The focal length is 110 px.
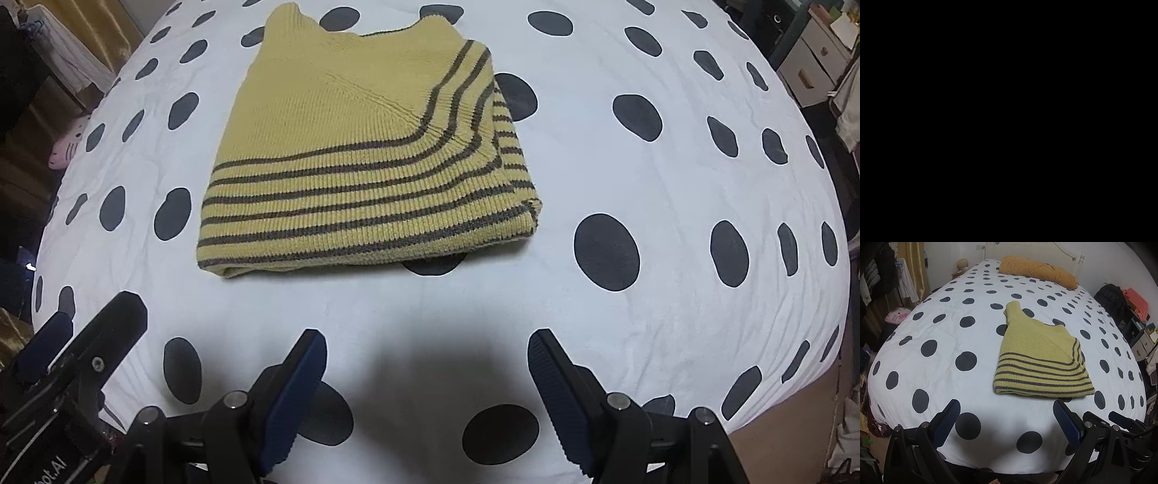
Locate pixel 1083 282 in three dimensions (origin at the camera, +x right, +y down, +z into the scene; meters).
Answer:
(1.220, -1.348, 1.142)

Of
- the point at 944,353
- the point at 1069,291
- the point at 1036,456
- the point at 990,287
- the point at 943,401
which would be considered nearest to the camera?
the point at 1036,456

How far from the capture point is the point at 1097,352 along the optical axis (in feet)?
1.217

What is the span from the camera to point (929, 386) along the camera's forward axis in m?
0.246

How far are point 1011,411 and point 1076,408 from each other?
17.4 centimetres

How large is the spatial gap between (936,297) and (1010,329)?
0.539 meters

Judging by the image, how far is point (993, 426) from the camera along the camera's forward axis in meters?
0.222

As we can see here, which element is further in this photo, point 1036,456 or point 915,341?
point 915,341

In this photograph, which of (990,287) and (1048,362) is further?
(990,287)

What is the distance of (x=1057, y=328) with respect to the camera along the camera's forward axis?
37.3 centimetres

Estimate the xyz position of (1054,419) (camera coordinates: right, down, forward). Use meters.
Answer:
(0.114, 0.124, 0.237)

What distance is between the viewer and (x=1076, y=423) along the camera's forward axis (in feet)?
0.234

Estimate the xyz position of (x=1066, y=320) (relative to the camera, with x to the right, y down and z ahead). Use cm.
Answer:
(28.0, -21.8, 45.5)

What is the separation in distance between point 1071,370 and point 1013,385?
0.151 m

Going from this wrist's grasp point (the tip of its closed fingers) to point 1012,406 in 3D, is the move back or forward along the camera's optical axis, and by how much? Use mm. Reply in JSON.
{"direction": "forward", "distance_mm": 118}

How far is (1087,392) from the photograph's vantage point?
0.743ft

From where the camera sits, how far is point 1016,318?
1.100ft

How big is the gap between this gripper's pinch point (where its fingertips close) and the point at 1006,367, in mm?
114

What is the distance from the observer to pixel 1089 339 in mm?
408

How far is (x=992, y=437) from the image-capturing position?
20.8 cm

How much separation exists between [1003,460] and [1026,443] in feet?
0.204

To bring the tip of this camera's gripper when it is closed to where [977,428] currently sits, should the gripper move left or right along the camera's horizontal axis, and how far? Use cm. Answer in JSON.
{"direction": "left", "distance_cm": 6.2}

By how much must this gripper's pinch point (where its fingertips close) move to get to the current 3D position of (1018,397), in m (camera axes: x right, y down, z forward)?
(0.028, 0.036, 0.129)

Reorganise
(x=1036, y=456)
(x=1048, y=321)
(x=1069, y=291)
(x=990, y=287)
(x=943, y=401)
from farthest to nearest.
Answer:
(x=1069, y=291) > (x=990, y=287) > (x=1048, y=321) > (x=943, y=401) > (x=1036, y=456)

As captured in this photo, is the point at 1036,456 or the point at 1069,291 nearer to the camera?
the point at 1036,456

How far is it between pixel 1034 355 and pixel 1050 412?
14.3 cm

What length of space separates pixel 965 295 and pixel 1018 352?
493 millimetres
